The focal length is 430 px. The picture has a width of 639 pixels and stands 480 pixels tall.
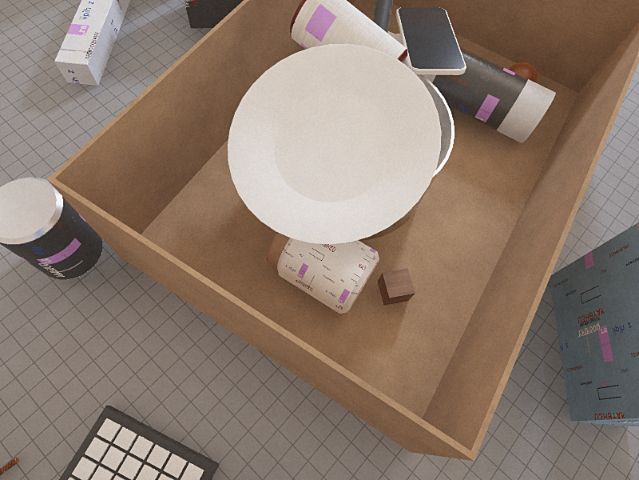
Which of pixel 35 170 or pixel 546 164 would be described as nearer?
pixel 35 170

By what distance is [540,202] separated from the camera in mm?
511

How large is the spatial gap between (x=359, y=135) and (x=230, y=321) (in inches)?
8.97

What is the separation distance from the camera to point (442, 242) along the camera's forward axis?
0.552m

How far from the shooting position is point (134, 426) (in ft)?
1.415

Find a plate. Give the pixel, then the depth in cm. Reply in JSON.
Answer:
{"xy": [334, 143], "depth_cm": 44.3}

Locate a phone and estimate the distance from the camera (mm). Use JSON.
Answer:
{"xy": [430, 42], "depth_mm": 536}

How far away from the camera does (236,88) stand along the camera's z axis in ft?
1.784

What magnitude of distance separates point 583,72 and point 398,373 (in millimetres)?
534

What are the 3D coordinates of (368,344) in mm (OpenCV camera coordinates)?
(56, 119, 492)

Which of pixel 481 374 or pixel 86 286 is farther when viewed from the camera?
pixel 86 286

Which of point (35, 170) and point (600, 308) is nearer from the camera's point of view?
point (600, 308)

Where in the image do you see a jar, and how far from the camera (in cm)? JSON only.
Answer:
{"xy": [324, 268], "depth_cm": 44.6}

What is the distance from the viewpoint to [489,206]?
0.579m

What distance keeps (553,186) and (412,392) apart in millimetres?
283

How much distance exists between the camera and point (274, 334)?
0.344 metres

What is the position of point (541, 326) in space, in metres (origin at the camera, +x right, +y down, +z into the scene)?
(0.268, 0.103, 0.518)

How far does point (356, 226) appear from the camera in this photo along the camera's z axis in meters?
0.410

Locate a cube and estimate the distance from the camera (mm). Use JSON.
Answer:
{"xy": [395, 286], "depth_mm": 490}

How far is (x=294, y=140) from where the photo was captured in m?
0.451

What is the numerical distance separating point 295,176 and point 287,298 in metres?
0.150
